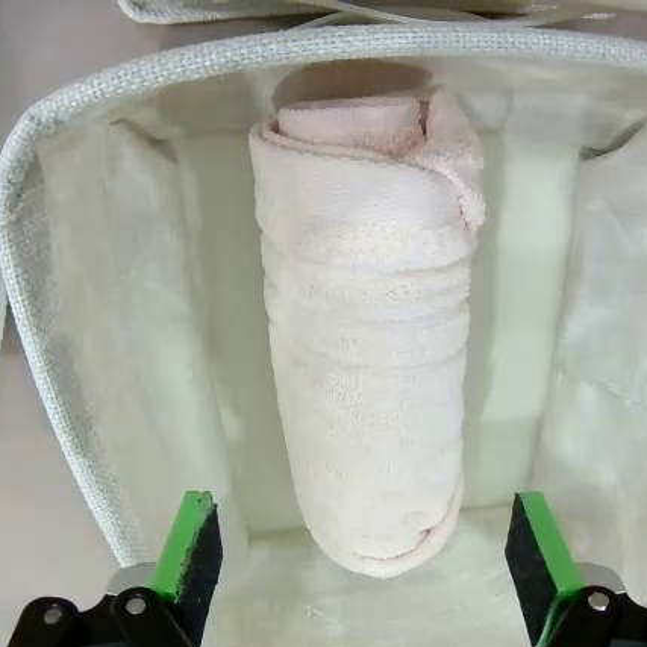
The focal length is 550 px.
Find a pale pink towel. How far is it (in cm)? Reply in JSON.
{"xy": [367, 335], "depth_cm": 18.1}
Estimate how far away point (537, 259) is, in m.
0.254
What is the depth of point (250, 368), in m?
0.265
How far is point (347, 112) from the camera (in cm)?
15.5
